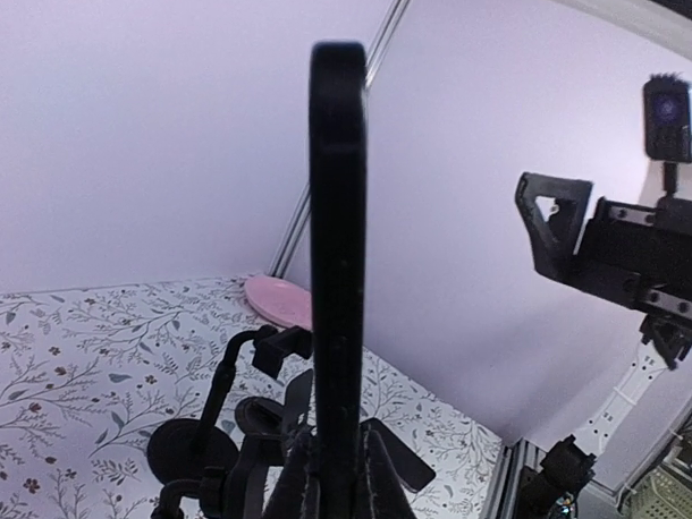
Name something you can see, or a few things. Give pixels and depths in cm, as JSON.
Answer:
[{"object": "pink plate", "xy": [278, 300], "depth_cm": 86.3}]

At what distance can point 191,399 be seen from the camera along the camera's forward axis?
0.47m

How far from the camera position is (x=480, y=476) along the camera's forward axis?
57.0cm

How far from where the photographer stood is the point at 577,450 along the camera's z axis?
0.48 meters

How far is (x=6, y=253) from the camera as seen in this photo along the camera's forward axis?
1.343 feet

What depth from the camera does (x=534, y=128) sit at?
2.313ft

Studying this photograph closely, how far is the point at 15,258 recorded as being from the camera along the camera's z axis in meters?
0.43

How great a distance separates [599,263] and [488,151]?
2.003ft

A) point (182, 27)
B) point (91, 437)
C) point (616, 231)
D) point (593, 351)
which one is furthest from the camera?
point (593, 351)

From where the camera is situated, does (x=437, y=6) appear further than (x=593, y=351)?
Yes

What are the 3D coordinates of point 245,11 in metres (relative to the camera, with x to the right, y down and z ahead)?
(-0.169, -0.421, 0.549)

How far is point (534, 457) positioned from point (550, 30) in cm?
91.6

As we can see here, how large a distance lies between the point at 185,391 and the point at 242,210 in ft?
1.43

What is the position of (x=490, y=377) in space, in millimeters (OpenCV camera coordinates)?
(309, 253, 763)

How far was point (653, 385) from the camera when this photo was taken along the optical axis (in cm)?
59.5

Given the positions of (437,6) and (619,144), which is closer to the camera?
(619,144)

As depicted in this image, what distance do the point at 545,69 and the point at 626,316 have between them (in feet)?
1.76

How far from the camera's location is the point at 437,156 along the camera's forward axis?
813 mm
